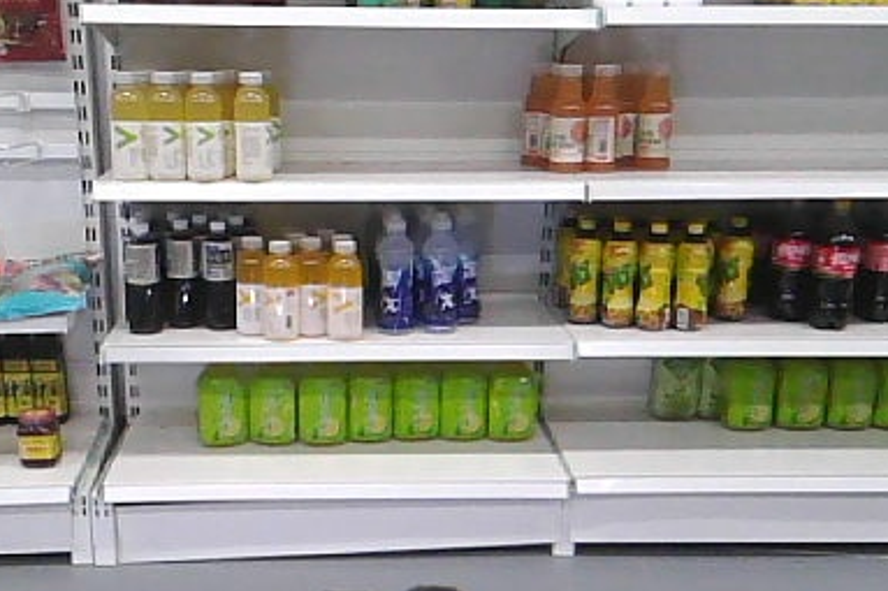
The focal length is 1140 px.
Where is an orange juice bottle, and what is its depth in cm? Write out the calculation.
Position in the image: (564, 107)
Opposite edges: (566, 66), (566, 170)
Apparent span = 170 - 66 = 104 px
Physical span ≈ 18.9 cm
Distance = focal length * physical span / apparent span = 1140 * 18.9 / 104 = 207.2 cm
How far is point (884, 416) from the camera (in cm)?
235.6
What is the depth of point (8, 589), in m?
2.09
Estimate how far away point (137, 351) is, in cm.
210.7
